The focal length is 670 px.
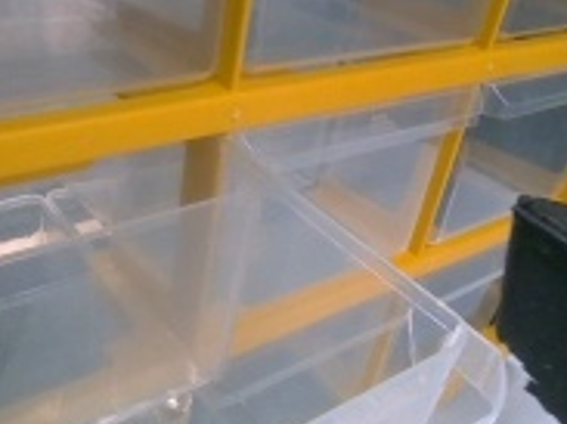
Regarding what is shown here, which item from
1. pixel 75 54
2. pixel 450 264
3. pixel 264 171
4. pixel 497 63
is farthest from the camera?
pixel 450 264

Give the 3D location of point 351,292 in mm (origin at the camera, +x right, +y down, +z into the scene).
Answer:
(16, 20, 173)

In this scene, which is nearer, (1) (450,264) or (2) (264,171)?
(2) (264,171)

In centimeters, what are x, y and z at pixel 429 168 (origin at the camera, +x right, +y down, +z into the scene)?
(5.7, -1.8, 28.4)

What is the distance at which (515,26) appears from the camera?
10.95 inches

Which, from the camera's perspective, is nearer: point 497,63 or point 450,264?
point 497,63

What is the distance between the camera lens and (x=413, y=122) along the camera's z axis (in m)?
0.247

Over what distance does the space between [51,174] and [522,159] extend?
255mm

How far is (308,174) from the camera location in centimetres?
23.7

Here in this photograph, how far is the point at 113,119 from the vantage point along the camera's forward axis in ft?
0.526

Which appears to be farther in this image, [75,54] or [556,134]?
[556,134]

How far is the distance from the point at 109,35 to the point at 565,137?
277 millimetres

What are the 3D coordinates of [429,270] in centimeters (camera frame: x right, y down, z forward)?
(6.5, 2.7, 32.4)

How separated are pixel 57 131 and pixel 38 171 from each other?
1.1 centimetres

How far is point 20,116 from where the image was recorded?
0.491ft

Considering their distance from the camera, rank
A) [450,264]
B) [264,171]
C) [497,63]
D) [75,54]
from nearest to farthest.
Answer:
[75,54] < [264,171] < [497,63] < [450,264]

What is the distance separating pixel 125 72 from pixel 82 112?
0.051 feet

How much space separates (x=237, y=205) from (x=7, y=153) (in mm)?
71

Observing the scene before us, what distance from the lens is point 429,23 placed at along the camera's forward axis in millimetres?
238

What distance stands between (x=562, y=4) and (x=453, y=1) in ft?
0.259

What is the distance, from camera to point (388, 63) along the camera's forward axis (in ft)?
0.752

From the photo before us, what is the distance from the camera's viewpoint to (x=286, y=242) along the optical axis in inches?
7.28

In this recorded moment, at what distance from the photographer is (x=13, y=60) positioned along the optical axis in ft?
0.472
